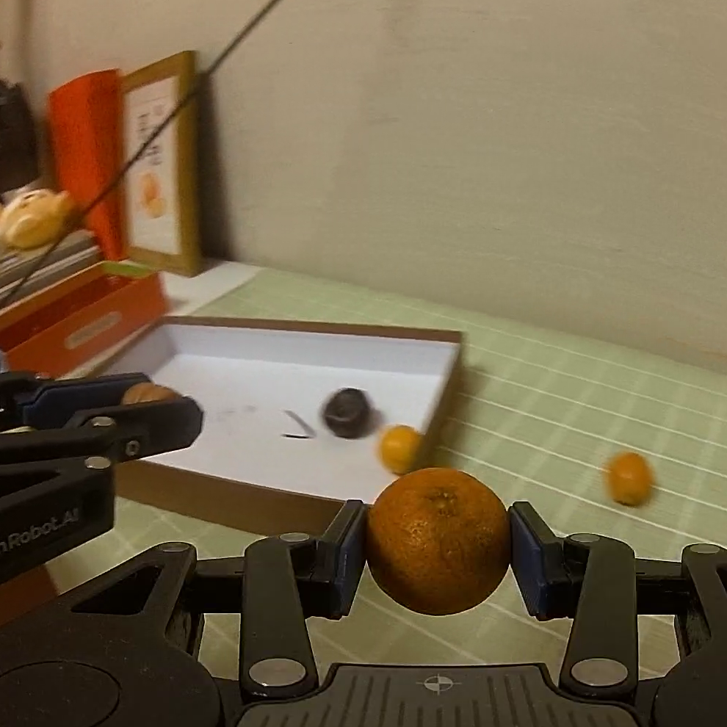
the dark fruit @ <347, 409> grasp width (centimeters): 3.7
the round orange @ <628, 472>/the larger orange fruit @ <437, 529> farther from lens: round orange
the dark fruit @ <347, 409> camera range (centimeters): 41.3
